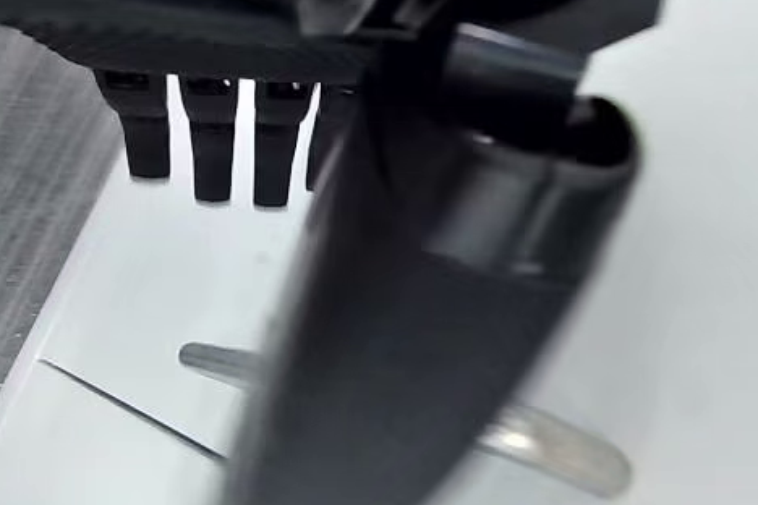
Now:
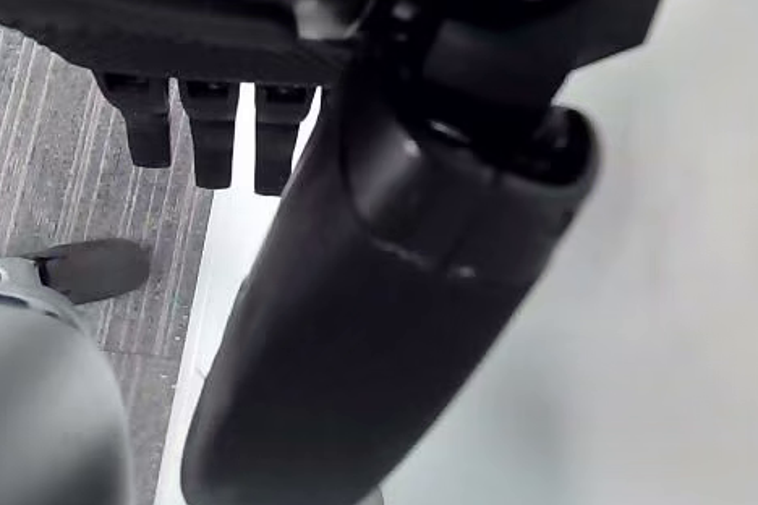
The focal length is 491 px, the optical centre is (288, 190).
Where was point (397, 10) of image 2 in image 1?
on the gripper
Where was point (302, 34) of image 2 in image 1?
on the gripper
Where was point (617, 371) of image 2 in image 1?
hidden
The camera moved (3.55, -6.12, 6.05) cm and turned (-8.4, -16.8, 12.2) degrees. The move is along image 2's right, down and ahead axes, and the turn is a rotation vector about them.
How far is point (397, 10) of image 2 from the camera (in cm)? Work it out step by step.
Match in image 1: it moves with the camera, so can't triangulate
Depth by eye ≈ 5.2 cm
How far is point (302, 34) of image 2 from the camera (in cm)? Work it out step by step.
Match in image 1: it moves with the camera, so can't triangulate
Depth by eye ≈ 5.6 cm
